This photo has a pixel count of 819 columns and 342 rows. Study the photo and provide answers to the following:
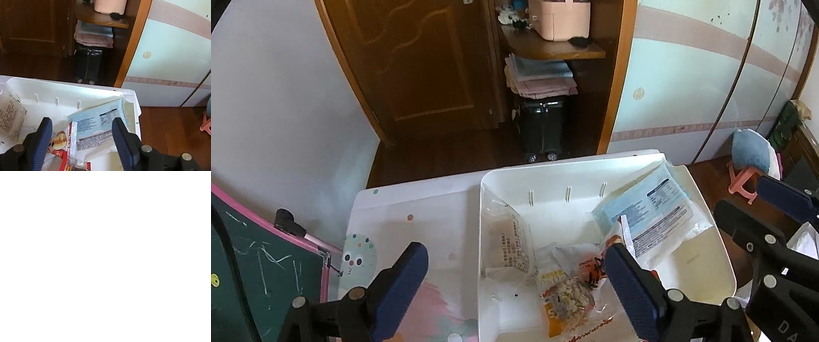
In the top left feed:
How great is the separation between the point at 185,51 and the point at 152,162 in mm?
922

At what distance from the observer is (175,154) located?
1038 millimetres

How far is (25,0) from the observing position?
3.148ft

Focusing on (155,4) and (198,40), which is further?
(198,40)

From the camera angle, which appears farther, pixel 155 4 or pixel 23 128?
pixel 155 4

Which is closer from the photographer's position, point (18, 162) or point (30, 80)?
point (18, 162)

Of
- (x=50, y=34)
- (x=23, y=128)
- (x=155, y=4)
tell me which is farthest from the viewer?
(x=50, y=34)

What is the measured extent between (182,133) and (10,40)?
2.016 m

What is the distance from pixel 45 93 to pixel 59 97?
0.122ft

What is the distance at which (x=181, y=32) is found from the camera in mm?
696

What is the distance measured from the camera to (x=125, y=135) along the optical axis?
95mm

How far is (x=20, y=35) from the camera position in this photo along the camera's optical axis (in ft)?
4.042

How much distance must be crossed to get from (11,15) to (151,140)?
5.600 ft

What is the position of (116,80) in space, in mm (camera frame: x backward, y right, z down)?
(-951, 76, -32)

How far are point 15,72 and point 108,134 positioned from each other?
1312 mm

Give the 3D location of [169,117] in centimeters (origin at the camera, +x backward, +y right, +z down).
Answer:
(-126.6, 62.0, 30.7)

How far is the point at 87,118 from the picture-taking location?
330mm

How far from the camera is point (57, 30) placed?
123.1 cm

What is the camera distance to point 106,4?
0.707 m

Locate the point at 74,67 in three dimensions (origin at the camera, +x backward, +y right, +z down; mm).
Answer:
(-1202, -258, -151)

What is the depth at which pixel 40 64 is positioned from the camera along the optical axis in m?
1.348

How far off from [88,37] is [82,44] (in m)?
0.065

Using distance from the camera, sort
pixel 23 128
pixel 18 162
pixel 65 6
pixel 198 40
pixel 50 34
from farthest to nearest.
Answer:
pixel 50 34
pixel 65 6
pixel 198 40
pixel 23 128
pixel 18 162
